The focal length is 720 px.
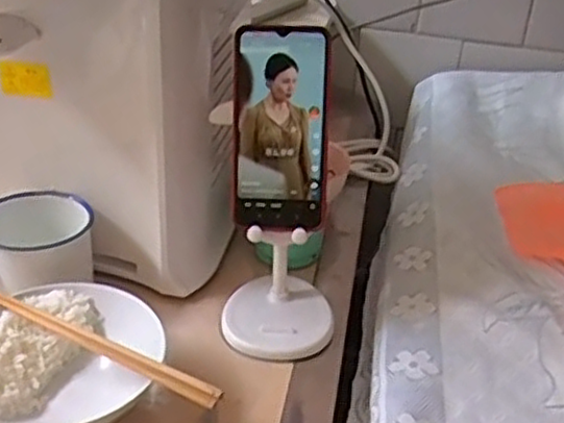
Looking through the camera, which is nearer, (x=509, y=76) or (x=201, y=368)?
(x=201, y=368)

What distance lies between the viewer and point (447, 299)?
67.5 cm

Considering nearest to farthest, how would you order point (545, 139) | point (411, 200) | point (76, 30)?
point (76, 30) → point (411, 200) → point (545, 139)

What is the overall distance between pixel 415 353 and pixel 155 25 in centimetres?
34.2

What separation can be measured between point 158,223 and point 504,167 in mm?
462

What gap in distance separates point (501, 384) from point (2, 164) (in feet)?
1.542

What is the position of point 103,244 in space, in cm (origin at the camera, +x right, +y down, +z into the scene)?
(-16.5, 3.0, 66.7)

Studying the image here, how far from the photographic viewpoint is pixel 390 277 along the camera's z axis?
0.737 metres

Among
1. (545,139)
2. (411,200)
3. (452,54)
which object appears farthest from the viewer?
(452,54)

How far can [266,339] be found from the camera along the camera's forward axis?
616mm

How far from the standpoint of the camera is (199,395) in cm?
48.6

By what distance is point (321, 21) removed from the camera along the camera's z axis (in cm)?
92.4

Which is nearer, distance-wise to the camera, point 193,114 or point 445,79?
point 193,114

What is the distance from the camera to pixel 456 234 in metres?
0.754

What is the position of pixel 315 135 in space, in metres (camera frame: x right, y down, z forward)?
(0.027, -0.060, 0.576)

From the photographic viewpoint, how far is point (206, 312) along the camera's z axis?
0.657m

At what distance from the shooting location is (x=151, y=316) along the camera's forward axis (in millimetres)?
561

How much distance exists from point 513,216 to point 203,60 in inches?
15.75

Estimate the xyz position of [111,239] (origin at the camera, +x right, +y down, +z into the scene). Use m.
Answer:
(-0.157, 0.025, 0.664)

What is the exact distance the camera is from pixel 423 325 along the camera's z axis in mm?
650

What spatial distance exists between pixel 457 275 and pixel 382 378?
0.505 feet

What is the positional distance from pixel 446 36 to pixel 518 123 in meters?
0.176

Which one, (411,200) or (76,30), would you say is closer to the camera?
(76,30)
